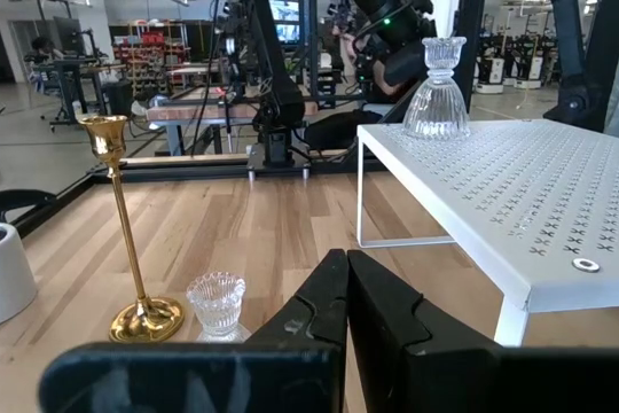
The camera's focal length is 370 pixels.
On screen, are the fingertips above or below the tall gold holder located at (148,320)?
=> Above
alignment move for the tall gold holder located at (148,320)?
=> Left 16.3 centimeters and down 15.8 centimeters
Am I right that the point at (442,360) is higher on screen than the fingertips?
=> No
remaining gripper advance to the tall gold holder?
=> 18.9 centimeters
